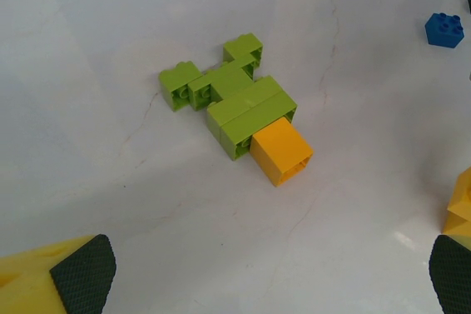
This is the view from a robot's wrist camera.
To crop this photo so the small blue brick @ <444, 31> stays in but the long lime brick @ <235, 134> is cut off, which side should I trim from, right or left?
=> Left
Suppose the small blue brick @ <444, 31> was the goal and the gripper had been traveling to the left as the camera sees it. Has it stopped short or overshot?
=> Overshot
